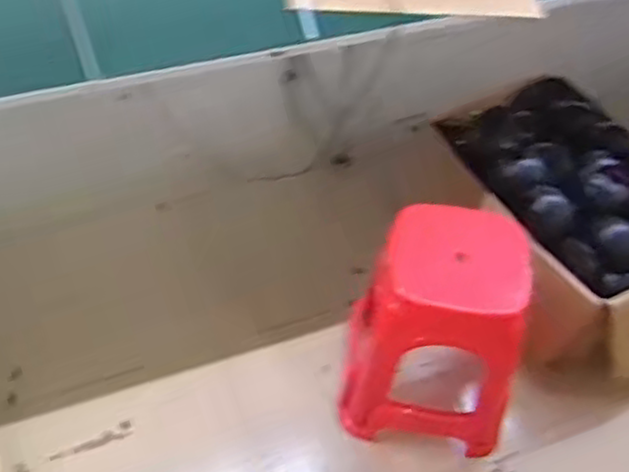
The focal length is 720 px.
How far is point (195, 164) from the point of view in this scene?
1810 mm

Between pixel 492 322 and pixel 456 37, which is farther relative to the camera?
pixel 456 37

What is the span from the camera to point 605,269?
1.599m

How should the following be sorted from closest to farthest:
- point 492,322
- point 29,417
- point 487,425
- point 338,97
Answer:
1. point 492,322
2. point 487,425
3. point 29,417
4. point 338,97

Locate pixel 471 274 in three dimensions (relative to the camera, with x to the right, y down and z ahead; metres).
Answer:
(0.302, 0.074, 1.388)

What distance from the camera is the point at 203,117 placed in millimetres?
1786

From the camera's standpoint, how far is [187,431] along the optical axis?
1619 mm

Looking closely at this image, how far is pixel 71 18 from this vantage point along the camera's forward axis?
1.284 meters

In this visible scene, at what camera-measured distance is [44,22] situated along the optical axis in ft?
4.046

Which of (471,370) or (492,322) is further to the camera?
(471,370)

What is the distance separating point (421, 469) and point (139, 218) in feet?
2.922

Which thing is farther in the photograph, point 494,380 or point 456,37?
point 456,37

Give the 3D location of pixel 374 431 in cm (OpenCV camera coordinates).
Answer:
(13.3, 43.3, 159.8)

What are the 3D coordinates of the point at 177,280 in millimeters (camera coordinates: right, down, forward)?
(-342, 111, 1811)

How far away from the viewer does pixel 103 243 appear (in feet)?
5.735

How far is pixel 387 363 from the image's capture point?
1.476 meters

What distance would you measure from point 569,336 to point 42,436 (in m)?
1.223

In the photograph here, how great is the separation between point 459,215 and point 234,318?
69.8 cm

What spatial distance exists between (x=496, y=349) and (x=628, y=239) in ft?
1.562

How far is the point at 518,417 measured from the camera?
179.9cm

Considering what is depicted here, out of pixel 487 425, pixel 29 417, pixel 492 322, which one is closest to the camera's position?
pixel 492 322

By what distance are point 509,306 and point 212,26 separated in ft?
2.558

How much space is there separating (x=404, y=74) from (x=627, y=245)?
3.101 ft
